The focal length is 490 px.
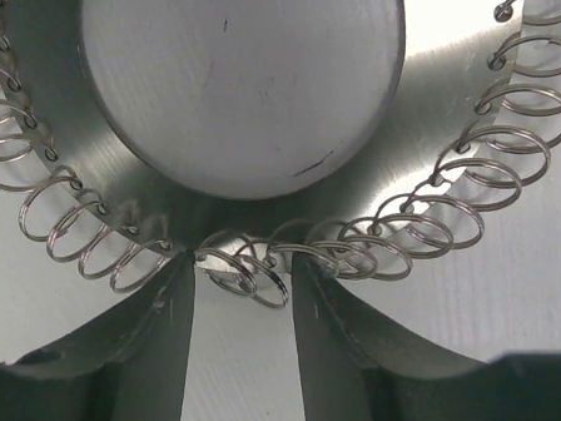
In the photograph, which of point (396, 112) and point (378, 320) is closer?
point (378, 320)

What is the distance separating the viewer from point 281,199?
149 millimetres

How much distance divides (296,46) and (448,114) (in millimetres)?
46

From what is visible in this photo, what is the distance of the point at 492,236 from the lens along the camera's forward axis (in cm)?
15.2

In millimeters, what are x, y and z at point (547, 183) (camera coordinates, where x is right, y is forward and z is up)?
(76, 143, 8)

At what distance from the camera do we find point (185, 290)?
0.124 metres

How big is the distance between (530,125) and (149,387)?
0.386ft

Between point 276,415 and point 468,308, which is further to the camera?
point 276,415

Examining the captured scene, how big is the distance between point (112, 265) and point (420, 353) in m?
0.121

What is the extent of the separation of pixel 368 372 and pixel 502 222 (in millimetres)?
104

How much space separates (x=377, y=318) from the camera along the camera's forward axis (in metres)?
0.094

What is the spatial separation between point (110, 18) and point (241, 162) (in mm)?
54

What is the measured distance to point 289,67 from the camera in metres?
0.133

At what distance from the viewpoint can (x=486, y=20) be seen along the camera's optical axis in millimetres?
125

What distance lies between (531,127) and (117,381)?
0.125 metres

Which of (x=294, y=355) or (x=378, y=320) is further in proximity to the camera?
(x=294, y=355)

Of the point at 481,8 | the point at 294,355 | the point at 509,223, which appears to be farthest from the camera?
the point at 294,355

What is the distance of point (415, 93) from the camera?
13.4 centimetres

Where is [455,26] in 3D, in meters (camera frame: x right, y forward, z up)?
(0.044, 0.126, 0.046)

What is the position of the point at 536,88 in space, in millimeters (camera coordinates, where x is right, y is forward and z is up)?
(67, 132, 32)

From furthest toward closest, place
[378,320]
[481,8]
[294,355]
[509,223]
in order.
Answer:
1. [294,355]
2. [509,223]
3. [481,8]
4. [378,320]

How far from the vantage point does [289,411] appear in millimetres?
193

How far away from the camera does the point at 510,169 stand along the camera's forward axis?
14.2 cm
